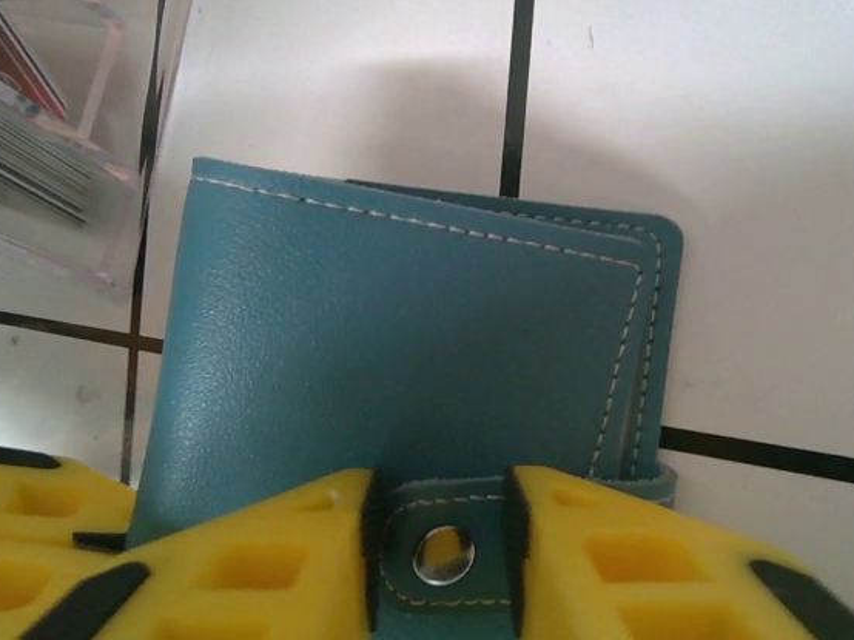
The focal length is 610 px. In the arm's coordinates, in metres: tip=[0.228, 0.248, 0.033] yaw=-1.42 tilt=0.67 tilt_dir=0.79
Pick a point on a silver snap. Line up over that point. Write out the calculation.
Silver snap: at (441, 555)
Where the gripper would land: (446, 501)
Offset right in the picture ≈ 0.001 m
Offset up in the picture ≈ -0.007 m
Picture right, in the arm's axes = (cos(yaw), sin(yaw)) = (cos(-1.42), sin(-1.42)) = (0.150, -0.989)
Picture up, in the arm's axes = (-sin(yaw), cos(yaw)) = (0.989, 0.150)
Move = offset right × picture right + offset up × picture up = 0.001 × (0.150, -0.989) + (-0.007) × (0.989, 0.150) = (-0.007, -0.002) m
Target = tip + move = (0.228, 0.248) + (-0.007, -0.002) = (0.221, 0.246) m
Distance to move = √((-0.007)² + (-0.002)²) = 0.007 m
Already lined up (within 0.02 m)? 0.007 < 0.02, so yes
